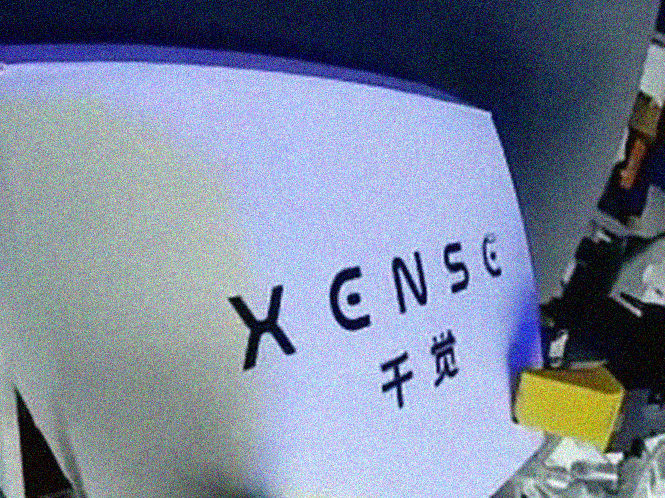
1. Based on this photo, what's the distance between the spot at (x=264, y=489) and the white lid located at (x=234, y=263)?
4.8 cm
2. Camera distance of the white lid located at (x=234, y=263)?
10.2 cm
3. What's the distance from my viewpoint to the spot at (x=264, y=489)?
10.1 cm
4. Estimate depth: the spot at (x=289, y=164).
11.8 cm
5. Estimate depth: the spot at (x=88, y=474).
7.5 cm
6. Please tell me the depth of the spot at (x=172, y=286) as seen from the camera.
9.1 cm
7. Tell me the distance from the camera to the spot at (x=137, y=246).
8.8 cm
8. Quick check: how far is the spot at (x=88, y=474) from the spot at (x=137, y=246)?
4.1 cm
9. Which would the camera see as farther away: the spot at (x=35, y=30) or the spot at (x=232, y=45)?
The spot at (x=232, y=45)
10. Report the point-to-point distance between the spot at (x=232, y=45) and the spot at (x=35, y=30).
6.6 cm
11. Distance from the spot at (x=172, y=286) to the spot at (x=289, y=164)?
4.2 cm
